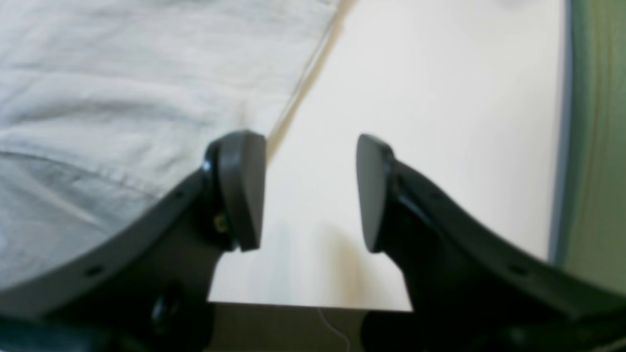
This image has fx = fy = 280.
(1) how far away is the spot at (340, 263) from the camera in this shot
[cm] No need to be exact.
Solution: Close to 19 cm.
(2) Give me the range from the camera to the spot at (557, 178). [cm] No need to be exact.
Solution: 20 cm or so.
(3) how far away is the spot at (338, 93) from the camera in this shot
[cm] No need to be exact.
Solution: 19 cm or so.
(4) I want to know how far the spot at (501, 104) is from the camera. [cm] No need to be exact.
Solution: Estimated at 20 cm.
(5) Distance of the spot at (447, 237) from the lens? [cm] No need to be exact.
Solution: About 6 cm from the camera.
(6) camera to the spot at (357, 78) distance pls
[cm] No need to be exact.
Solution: Its depth is about 19 cm.
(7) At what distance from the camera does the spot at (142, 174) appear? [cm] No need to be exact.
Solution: Its depth is about 18 cm.
